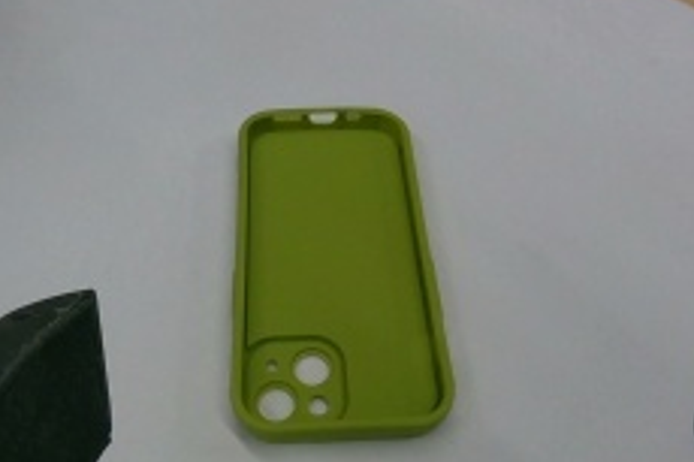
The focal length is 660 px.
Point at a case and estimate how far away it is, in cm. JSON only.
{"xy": [339, 276], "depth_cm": 25.8}
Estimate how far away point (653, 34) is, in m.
0.365
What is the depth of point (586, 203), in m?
0.289
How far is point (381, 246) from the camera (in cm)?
26.8
